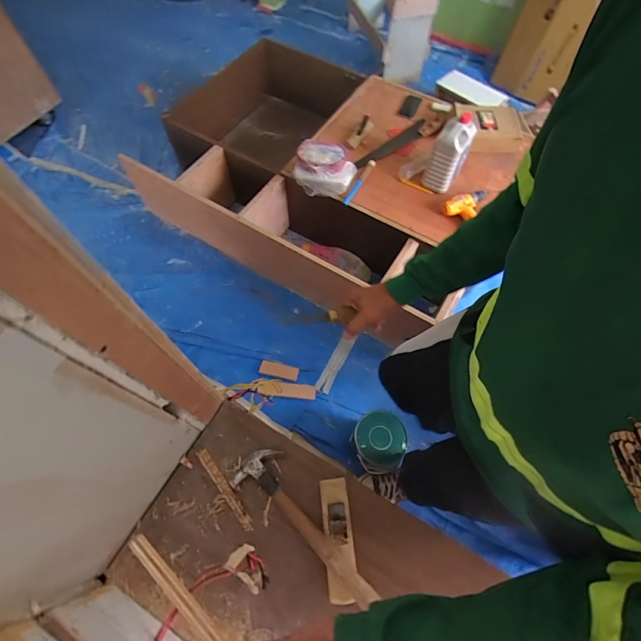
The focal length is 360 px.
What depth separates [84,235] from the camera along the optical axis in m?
1.729

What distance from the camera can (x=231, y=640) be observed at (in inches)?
22.62

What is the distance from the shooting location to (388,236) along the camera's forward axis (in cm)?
142.0

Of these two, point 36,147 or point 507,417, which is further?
point 36,147

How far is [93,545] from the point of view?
22.30 inches

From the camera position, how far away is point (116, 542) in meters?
0.616

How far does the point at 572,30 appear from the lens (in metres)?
1.764

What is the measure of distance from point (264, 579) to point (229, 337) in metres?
1.033

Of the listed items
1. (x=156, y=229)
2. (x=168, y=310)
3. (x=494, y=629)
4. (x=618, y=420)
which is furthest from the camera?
(x=156, y=229)

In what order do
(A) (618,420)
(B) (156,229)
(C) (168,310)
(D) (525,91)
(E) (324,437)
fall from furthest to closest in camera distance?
(D) (525,91) → (B) (156,229) → (C) (168,310) → (E) (324,437) → (A) (618,420)

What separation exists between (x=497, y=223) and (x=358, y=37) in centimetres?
234.2

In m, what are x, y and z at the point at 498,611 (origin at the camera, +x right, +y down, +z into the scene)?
(0.165, 0.270, 0.336)

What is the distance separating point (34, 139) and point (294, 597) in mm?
2414

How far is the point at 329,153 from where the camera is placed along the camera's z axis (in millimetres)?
1370

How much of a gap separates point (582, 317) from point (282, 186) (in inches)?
54.61

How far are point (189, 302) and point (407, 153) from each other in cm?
111.9

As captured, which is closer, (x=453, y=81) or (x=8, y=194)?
(x=8, y=194)

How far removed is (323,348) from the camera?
4.993 ft

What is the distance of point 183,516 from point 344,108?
5.276 ft

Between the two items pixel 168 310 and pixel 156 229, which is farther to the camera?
pixel 156 229

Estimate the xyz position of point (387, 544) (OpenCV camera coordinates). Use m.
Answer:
(0.118, 0.396, 0.642)

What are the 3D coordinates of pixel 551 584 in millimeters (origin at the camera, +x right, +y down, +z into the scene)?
(212, 242, 332)

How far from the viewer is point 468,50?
2213 millimetres
